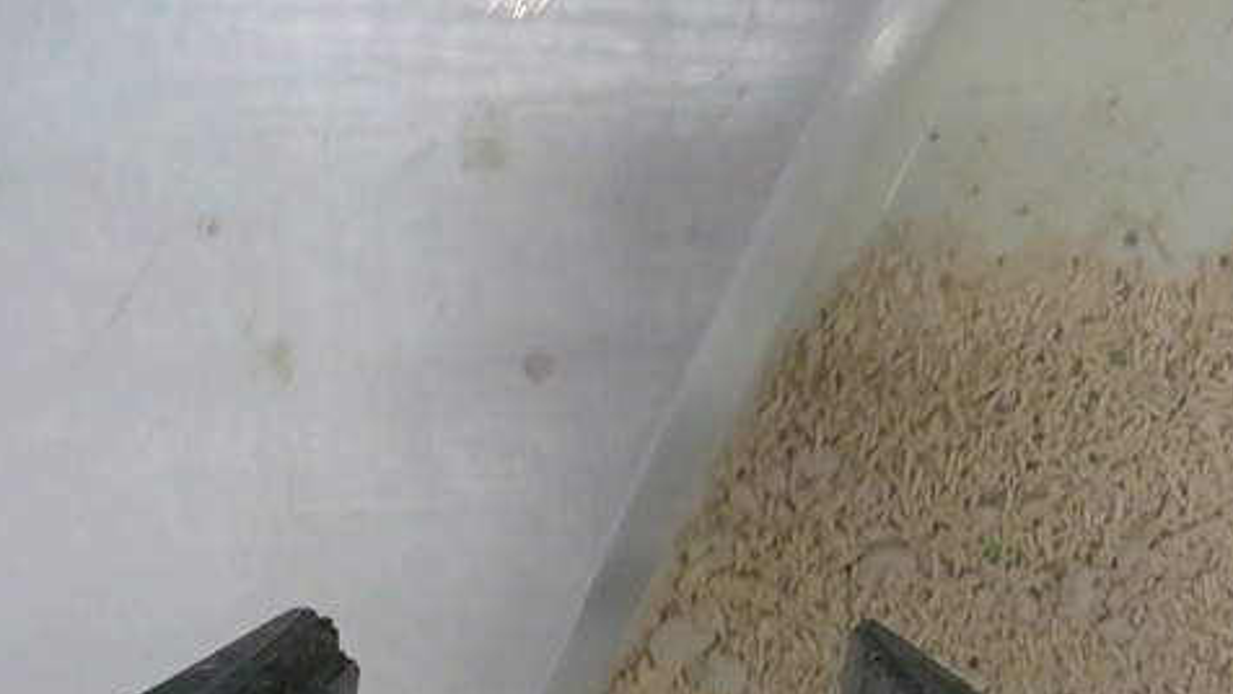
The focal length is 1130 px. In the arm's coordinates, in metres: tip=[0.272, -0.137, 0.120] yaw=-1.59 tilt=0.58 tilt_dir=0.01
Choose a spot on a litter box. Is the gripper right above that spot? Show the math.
Litter box: pixel (1159, 42)
Going straight down, the gripper lands at: (615, 439)
Gap right in the image ≈ 0.105 m
Gap up in the image ≈ 0.083 m
Image right, in the arm's axes = (cos(yaw), sin(yaw)) = (cos(-1.59), sin(-1.59)) = (-0.019, -1.000)
Image up, in the arm's axes = (-sin(yaw), cos(yaw)) = (1.000, -0.019)
Move = gap right · image right + gap up · image up = 0.105 · (-0.019, -1.000) + 0.083 · (1.000, -0.019) = (0.081, -0.107) m
Goal = tip + move = (0.272, -0.137) + (0.081, -0.107) = (0.353, -0.244) m
Length of the move = √(0.081² + (-0.107)²) = 0.134 m
Lined up (within 0.02 m)? 0.134 ≥ 0.02, so no
